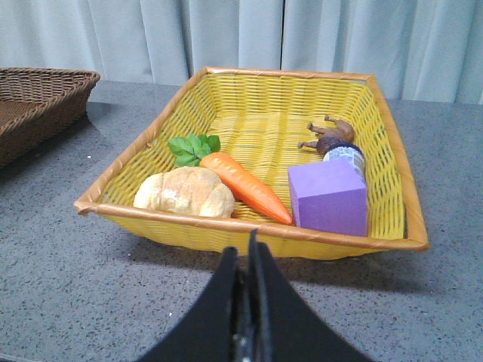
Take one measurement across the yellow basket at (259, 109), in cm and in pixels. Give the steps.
Actual span ≈ 29.9 cm
Edge pixels: (119, 156), (409, 169)
Span in the image = √((409 - 119)² + (169 - 156)²) = 290 px
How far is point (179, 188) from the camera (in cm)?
36.0
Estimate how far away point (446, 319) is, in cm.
30.1
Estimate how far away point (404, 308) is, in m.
0.310
